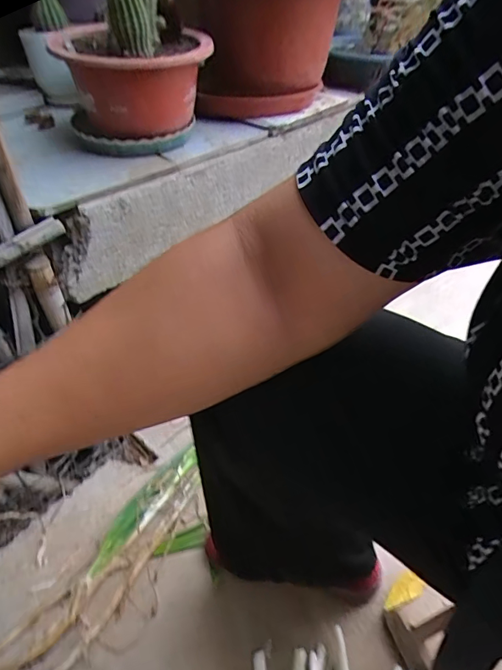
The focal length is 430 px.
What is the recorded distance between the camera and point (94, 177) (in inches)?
24.12

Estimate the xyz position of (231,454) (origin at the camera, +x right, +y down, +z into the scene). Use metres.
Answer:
(-0.019, 0.114, 0.409)

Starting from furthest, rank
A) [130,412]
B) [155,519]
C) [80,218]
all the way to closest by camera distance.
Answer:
[155,519]
[80,218]
[130,412]

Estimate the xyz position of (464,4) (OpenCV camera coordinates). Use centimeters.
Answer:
(8.0, -12.4, 16.4)

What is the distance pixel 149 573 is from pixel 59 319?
36.3 cm

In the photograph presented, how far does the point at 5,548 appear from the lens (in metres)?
0.624

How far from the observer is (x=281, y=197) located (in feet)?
0.736

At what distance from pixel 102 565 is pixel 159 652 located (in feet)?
0.430

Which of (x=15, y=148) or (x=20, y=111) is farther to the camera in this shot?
(x=20, y=111)

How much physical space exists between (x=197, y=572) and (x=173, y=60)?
0.653 metres

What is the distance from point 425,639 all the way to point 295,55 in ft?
2.625

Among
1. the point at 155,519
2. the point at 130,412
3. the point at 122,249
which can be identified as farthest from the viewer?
the point at 155,519

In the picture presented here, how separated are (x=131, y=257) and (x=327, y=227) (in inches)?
16.85

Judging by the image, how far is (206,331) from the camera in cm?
23.4

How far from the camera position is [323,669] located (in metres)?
0.506

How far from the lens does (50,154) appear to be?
605mm

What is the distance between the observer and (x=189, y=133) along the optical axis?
614 mm

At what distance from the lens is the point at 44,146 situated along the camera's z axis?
2.011ft

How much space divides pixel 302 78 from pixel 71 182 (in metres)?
0.392

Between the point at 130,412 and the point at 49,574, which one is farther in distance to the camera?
the point at 49,574

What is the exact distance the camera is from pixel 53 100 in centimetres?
71.4

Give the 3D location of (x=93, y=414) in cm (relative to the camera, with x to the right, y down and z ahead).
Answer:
(-8.7, 4.4, 23.6)
